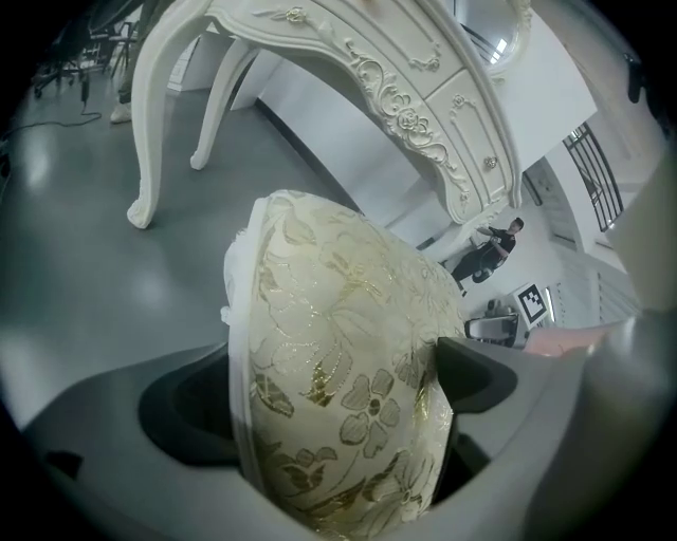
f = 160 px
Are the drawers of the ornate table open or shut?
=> Shut
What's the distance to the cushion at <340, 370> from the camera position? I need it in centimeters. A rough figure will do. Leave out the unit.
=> 7
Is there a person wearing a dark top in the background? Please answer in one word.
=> Yes
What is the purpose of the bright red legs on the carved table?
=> The table's legs are white, not red.
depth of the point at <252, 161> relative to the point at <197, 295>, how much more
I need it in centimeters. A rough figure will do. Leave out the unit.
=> 40
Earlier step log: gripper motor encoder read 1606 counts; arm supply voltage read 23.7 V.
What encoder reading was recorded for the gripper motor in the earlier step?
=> The gripper motor encoder read 1606 counts.
